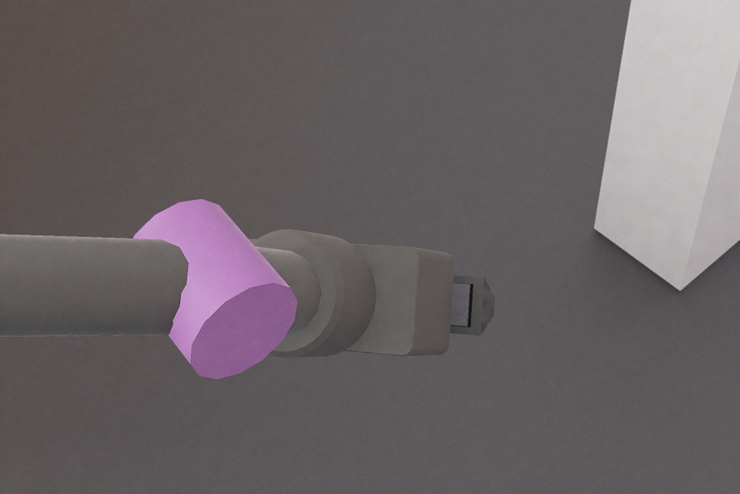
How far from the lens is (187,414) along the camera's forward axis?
185.0cm

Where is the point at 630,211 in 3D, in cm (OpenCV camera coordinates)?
(38.8, -5.3, 194.4)

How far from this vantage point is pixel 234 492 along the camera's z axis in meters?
1.770

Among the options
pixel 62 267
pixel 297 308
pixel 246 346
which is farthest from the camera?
pixel 297 308

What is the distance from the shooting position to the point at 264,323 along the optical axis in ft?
1.856

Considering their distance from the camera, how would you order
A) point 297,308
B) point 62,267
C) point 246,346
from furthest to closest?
point 297,308 > point 246,346 > point 62,267

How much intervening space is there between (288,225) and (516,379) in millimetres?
450

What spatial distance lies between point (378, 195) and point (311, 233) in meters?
1.458

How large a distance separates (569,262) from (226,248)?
1494mm

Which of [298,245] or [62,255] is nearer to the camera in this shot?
[62,255]

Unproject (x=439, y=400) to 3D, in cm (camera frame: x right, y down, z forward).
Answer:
(9.9, 21.7, 185.4)

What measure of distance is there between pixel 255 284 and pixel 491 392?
1.347 meters

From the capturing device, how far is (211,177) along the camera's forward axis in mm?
2138

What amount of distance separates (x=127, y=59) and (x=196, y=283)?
1.847 metres

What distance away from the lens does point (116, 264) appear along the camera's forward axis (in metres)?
0.537

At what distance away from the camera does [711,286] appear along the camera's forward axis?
6.460ft

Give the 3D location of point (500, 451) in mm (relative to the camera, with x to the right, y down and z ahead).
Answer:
(180, 281, 1799)

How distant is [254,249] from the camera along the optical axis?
0.572 meters

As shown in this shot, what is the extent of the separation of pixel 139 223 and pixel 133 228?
0.044ft

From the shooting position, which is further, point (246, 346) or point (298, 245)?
point (298, 245)

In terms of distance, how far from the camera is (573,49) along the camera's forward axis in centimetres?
231.0

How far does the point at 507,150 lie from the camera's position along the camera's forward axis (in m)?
2.159

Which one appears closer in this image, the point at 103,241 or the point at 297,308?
the point at 103,241
